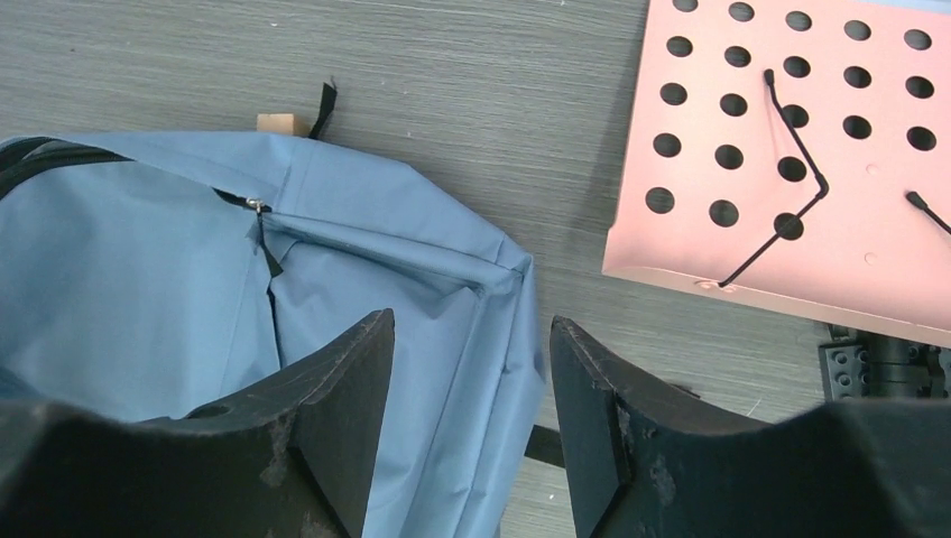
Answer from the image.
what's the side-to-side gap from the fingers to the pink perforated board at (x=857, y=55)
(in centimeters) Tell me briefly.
Roughly 28.4 cm right.
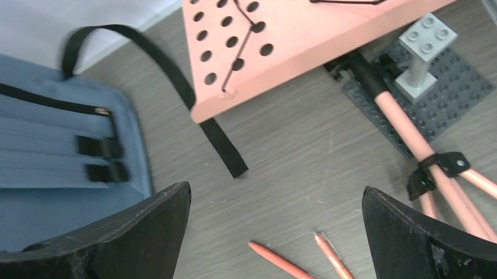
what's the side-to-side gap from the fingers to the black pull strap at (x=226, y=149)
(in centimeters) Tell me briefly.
Roughly 7.9 cm left.
